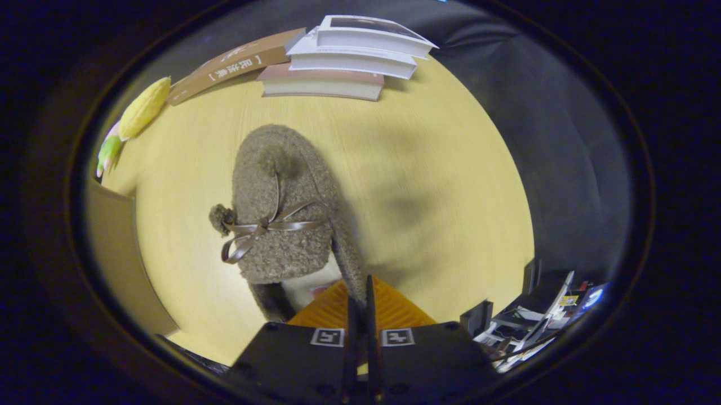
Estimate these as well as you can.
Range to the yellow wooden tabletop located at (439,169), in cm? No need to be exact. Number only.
22
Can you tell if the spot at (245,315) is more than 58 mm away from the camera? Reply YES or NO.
YES
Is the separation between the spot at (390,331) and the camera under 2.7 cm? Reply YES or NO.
NO
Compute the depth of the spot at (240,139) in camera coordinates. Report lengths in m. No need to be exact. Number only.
0.17
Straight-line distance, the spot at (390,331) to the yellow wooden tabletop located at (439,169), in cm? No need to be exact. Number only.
21
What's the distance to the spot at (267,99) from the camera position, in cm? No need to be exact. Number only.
19
